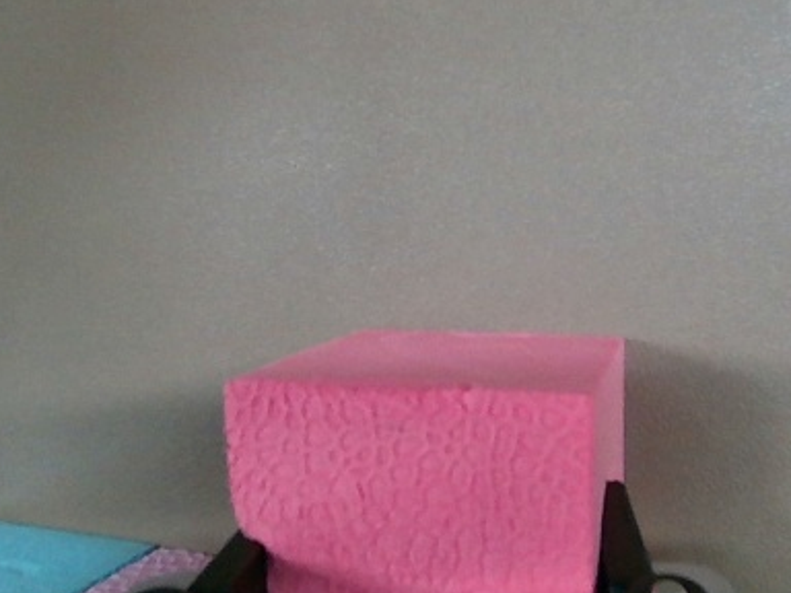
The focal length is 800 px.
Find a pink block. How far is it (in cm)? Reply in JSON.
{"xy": [419, 474], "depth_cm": 11.7}
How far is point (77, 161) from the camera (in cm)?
20.6
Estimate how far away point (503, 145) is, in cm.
17.8
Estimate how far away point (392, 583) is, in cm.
11.9
